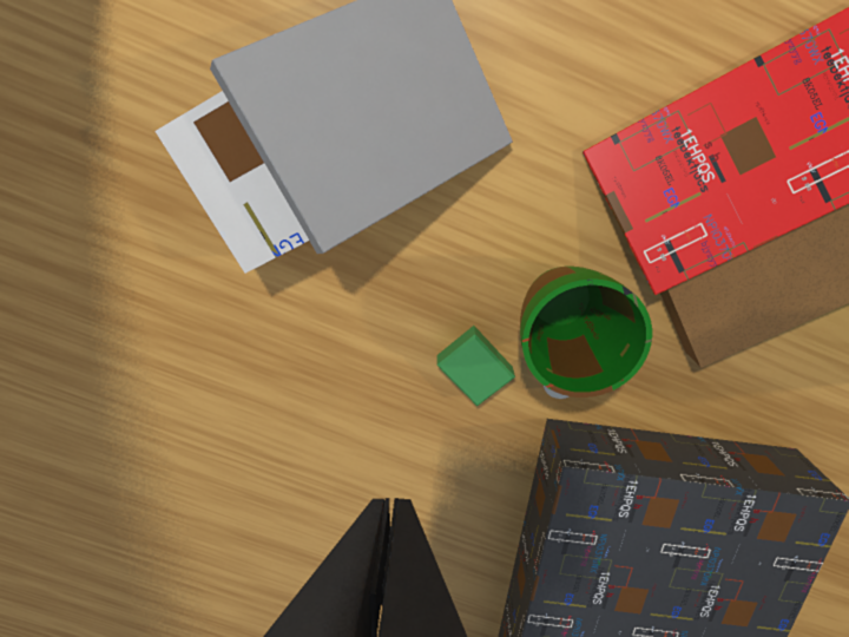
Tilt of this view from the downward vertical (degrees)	20
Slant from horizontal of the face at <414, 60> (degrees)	32
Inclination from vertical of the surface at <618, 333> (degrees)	9
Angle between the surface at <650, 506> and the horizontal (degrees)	0
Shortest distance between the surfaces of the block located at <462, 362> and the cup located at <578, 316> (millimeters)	23
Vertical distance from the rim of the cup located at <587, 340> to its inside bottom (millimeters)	60
